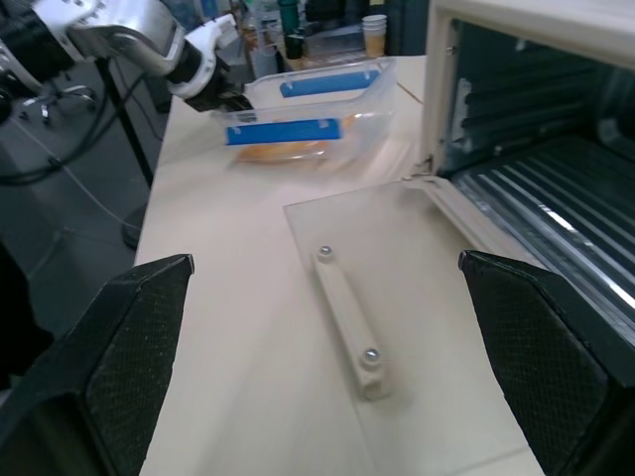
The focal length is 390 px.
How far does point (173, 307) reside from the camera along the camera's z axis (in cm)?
8.8

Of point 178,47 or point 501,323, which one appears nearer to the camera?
point 501,323

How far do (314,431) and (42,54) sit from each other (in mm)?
402

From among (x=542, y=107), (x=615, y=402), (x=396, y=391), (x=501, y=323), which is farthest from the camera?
(x=542, y=107)

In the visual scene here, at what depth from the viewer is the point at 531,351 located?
0.234ft

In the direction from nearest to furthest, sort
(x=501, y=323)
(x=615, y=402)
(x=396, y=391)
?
(x=615, y=402), (x=501, y=323), (x=396, y=391)

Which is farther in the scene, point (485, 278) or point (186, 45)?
point (186, 45)

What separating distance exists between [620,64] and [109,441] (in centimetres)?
25.3

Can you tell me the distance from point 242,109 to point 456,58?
27.2 cm

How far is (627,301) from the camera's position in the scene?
0.793 feet

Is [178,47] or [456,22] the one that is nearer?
[456,22]

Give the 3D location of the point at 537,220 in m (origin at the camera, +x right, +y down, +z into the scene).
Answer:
(0.182, -0.013, 0.311)

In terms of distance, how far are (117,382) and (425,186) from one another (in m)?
0.34

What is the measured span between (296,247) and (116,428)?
0.30m

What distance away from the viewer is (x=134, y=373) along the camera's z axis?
0.220 feet

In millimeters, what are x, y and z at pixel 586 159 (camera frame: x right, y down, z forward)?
(258, -72, 361)

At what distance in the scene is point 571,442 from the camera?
61mm

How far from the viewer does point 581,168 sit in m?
0.35

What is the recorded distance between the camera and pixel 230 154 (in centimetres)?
51.1

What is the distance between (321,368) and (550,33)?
240 mm

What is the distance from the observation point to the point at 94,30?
357 mm

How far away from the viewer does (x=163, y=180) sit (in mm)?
473

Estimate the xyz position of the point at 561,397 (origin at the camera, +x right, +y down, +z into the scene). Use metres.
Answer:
(0.041, 0.027, 0.064)
